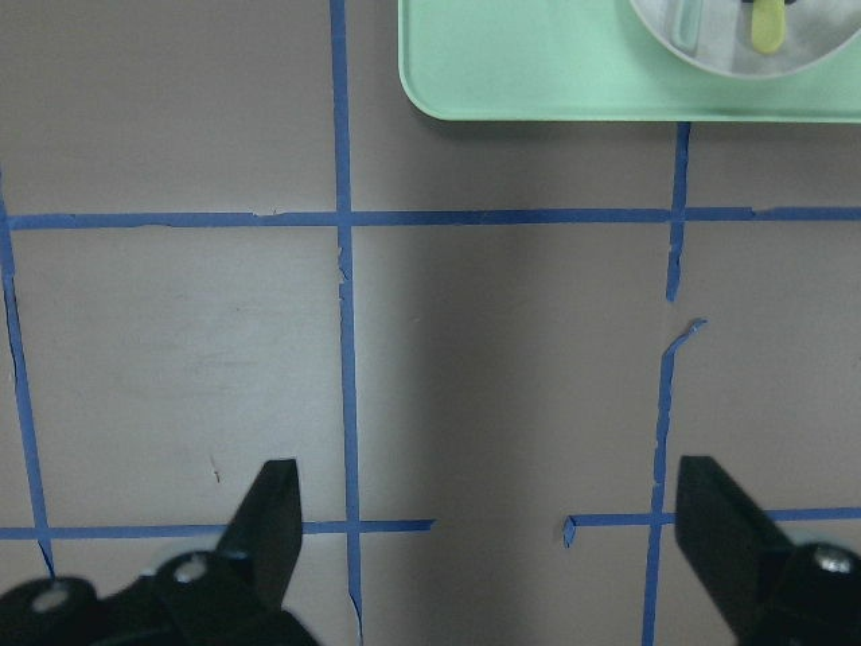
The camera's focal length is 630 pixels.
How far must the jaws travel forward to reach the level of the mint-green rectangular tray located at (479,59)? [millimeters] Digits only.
302

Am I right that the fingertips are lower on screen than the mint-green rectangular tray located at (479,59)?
yes

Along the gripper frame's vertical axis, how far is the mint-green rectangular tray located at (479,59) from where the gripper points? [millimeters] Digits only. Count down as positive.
-155

